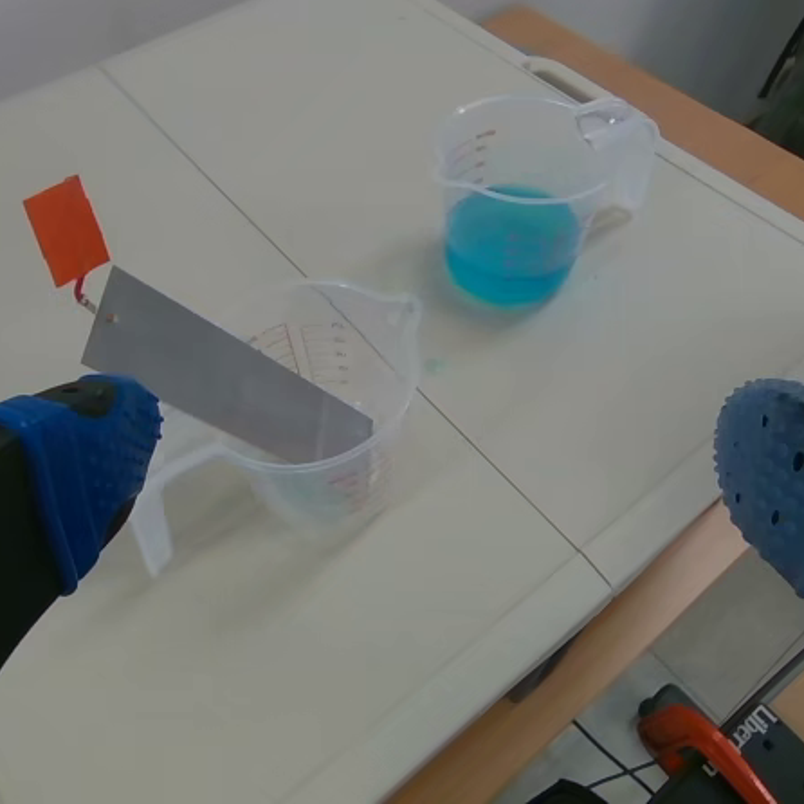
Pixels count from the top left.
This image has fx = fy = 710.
Distance of the blue solution from the lens?
14.7 inches.
Edge to edge, how wide is the blue solution?
2.9 inches.
